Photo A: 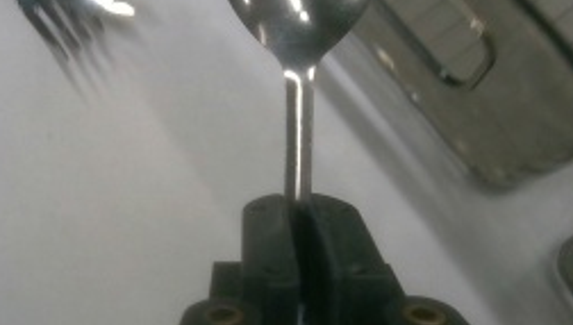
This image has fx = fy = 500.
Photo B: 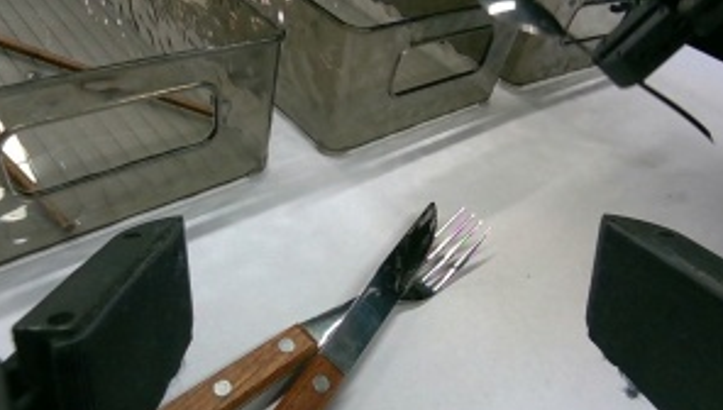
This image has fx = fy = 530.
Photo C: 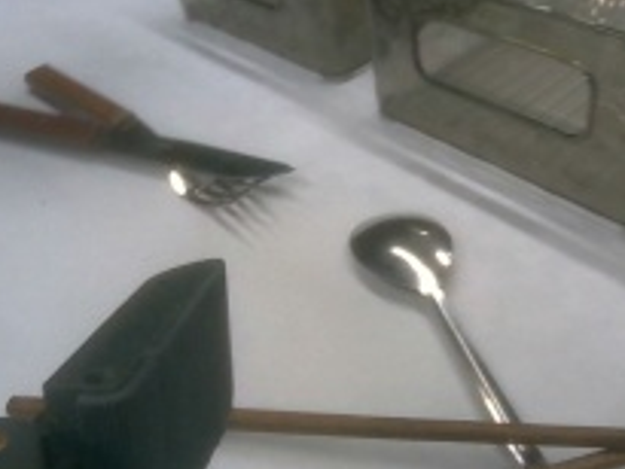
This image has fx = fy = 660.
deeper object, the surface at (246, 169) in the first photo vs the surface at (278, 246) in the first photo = the surface at (246, 169) in the first photo
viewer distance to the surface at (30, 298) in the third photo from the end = 6.7 inches
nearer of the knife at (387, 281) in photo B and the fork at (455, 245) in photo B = the knife
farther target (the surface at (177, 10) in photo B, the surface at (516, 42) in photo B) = the surface at (516, 42) in photo B
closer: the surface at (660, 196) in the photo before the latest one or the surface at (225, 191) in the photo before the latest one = the surface at (225, 191) in the photo before the latest one
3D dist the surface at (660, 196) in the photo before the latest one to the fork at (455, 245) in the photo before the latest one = 6.2 inches
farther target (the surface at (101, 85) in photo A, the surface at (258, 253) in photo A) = the surface at (101, 85) in photo A
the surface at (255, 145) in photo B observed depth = 10.1 inches
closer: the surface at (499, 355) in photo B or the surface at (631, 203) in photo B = the surface at (499, 355) in photo B
